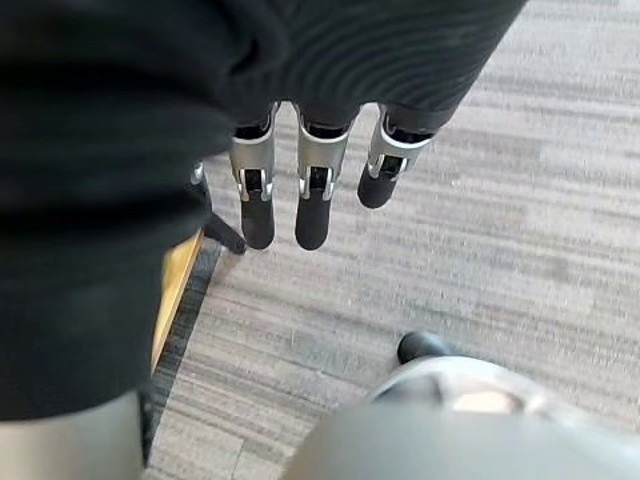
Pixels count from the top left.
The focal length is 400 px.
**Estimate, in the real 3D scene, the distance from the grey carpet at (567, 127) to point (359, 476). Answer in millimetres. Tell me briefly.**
About 599 millimeters.

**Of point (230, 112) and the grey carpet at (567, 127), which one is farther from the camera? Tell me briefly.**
Farther: the grey carpet at (567, 127)

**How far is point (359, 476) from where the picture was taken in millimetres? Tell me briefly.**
I'd estimate 168 millimeters.

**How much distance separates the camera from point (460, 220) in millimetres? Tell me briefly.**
Its depth is about 589 millimeters.

